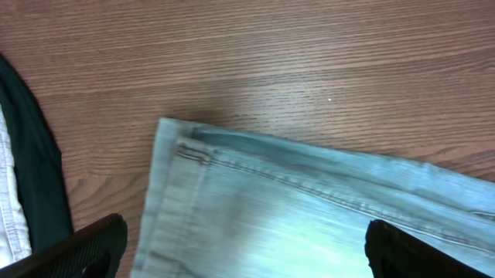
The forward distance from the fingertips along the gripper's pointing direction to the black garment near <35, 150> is 154mm.
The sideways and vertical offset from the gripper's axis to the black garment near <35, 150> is 220mm left and 50mm down.
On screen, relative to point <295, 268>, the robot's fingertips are higher.
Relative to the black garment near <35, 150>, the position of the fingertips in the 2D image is lower.
